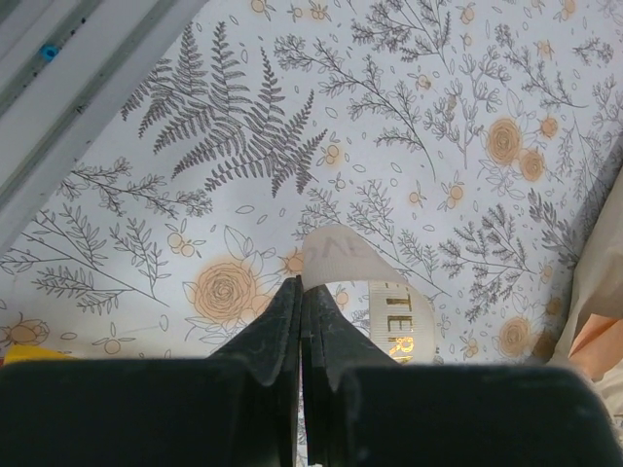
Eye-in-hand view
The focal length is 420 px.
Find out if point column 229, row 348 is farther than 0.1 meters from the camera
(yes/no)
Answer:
No.
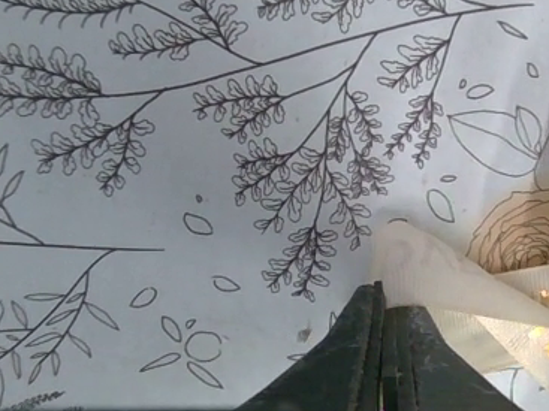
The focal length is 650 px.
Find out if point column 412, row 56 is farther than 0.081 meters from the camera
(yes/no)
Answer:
Yes.
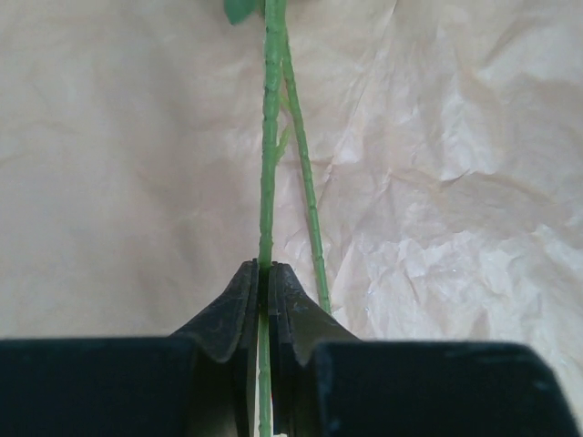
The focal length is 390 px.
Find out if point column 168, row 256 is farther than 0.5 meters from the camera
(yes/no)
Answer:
No.
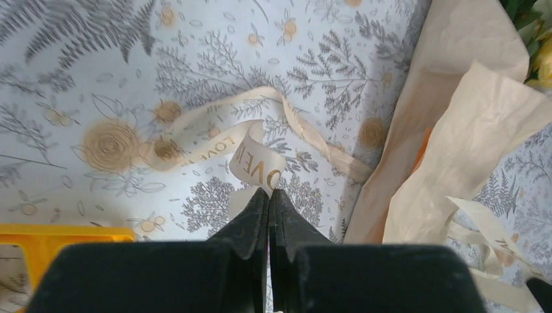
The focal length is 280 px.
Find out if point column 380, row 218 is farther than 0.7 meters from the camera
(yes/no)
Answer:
No.
